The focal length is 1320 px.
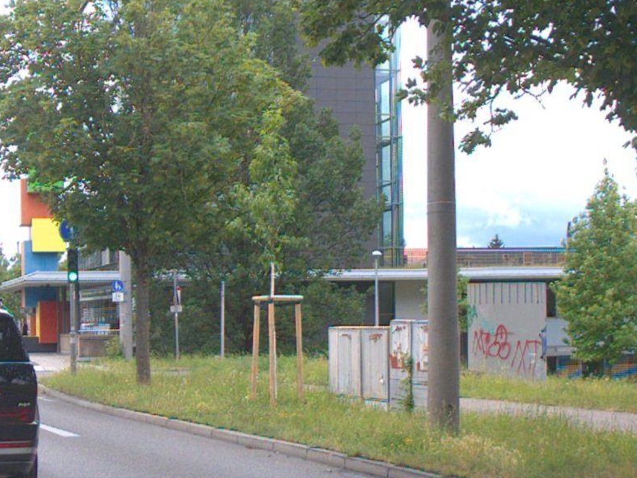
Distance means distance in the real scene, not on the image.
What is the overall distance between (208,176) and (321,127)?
23.0 m

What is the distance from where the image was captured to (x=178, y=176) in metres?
27.1

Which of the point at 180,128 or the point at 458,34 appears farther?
the point at 180,128

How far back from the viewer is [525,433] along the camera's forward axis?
14561 millimetres

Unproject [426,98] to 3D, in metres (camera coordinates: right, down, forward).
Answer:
(1.16, -1.44, 14.59)

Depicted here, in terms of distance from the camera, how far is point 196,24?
88.4 feet

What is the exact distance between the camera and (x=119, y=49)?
26.3 meters

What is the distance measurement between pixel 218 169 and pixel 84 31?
412cm

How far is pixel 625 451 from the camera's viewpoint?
526 inches

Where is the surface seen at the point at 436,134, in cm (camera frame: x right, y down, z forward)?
(140, -119, 1615)

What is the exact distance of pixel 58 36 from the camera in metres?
28.0

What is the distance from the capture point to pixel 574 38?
11.5 m

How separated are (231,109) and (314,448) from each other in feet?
40.3

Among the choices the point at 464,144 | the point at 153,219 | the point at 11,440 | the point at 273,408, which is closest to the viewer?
the point at 11,440

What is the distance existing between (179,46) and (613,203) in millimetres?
27004

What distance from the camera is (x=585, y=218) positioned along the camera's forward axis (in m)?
51.1

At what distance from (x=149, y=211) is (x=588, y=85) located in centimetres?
1933

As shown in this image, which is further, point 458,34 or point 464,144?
point 464,144

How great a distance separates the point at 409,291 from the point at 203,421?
49.0m

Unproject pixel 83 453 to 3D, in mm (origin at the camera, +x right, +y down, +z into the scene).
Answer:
(-2784, 2425, 15380)

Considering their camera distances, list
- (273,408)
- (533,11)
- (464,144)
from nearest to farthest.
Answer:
(533,11) → (464,144) → (273,408)

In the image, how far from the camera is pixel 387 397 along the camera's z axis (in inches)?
781

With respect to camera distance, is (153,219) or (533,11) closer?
(533,11)
